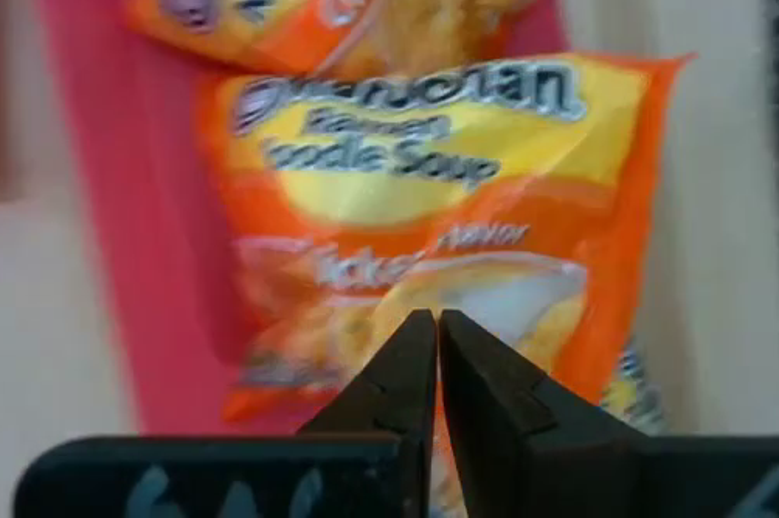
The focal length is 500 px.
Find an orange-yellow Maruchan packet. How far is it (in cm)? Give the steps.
Location: (337, 19)
Edges: (131, 19), (511, 19)
Span in pixels = 511 - 131 = 380 px
Actual span ~ 11.3 cm
Depth = focal length * actual span / span in pixels = 500 * 11.3 / 380 = 14.9 cm
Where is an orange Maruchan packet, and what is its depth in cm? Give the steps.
Location: (441, 191)
Edges: (234, 236), (645, 238)
Span in pixels = sqrt((645 - 234)**2 + (238 - 236)**2) = 411 px
Actual span ~ 10.8 cm
Depth = focal length * actual span / span in pixels = 500 * 10.8 / 411 = 13.1 cm
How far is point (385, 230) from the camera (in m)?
0.120
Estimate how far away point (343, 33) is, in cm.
13.8
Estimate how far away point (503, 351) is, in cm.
8.3
